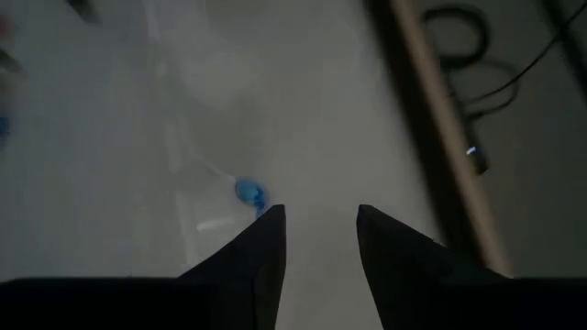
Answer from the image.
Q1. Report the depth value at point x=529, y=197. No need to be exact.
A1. 105cm

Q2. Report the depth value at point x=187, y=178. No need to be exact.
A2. 26cm

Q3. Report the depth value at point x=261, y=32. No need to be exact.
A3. 28cm

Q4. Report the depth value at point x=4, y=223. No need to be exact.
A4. 26cm

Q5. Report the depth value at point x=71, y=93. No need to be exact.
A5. 28cm

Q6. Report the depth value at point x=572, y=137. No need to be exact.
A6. 108cm

